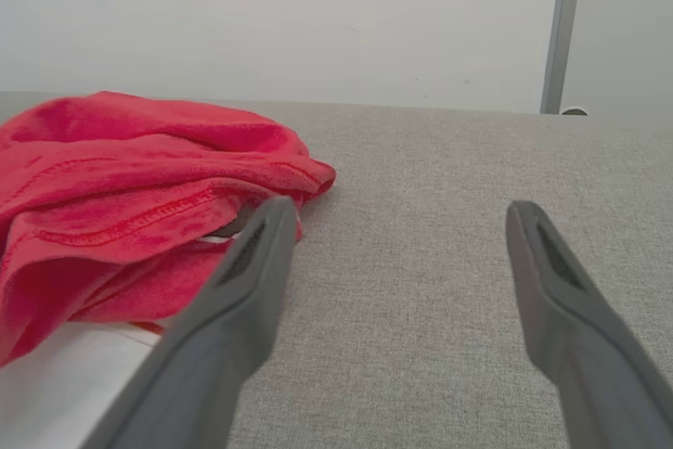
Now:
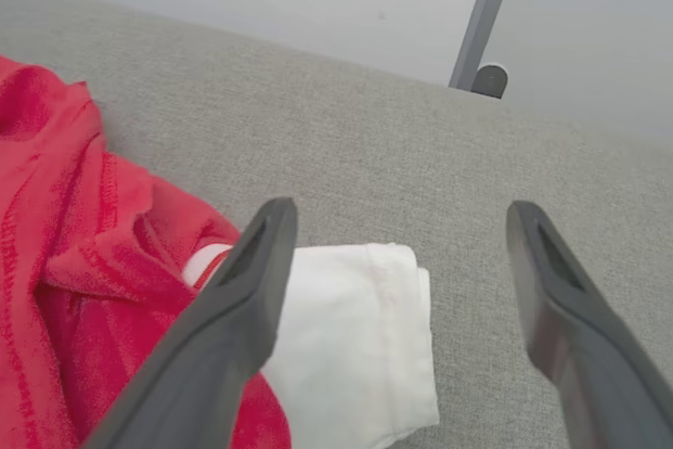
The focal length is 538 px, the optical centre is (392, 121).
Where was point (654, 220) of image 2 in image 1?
out of view
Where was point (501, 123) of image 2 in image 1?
[610, 126]
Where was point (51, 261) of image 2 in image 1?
moved
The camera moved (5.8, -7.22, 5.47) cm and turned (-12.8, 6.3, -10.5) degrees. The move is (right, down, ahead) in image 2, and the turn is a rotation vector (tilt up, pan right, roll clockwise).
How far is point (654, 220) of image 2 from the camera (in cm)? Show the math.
Match in image 1: out of view, so can't triangulate
Estimated depth ≈ 37.3 cm
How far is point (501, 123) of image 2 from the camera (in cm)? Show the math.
Match in image 1: (610, 126)
Lens distortion: small
Corrected for the turn = (610, 126) rotated by (12.8, -6.3, 10.5) degrees = (553, 41)
Disparity in y = 41 − 123 = -82 px
Pixels from centre = 41 − 121 = -80 px
Depth = (focal length × move down − pixels from centre × move ahead) ÷ disparity = (538 × (-7.22) − (-80) × 5.47) ÷ (-82) = (-3884.36 − (-437.6)) ÷ (-82) = -3446.76 ÷ (-82) = 42.0 cm
